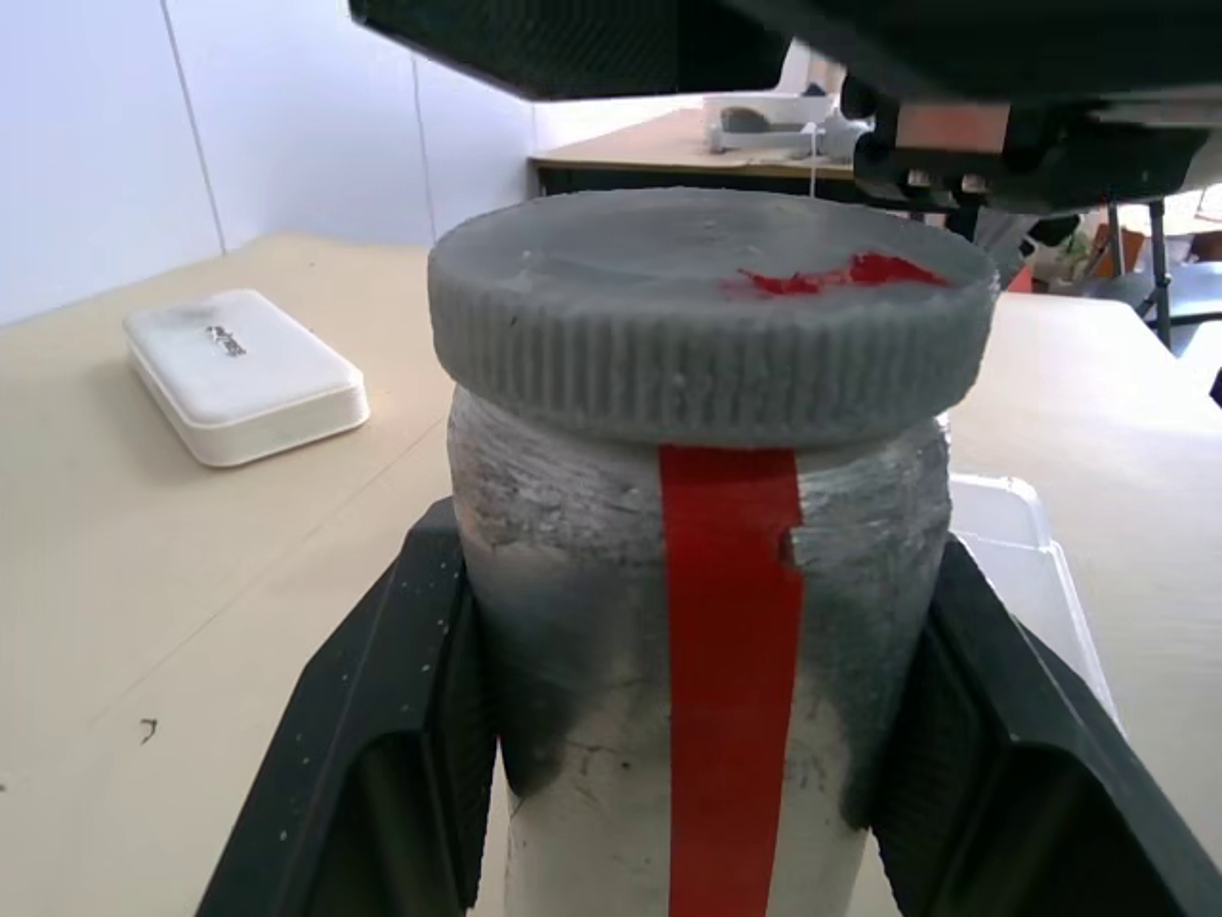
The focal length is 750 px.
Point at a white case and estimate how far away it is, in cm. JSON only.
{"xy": [249, 386], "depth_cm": 37.2}
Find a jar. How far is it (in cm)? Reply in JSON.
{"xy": [701, 501], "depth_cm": 5.5}
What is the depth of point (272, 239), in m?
0.788
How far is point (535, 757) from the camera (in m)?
0.072
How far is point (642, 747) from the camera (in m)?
0.063
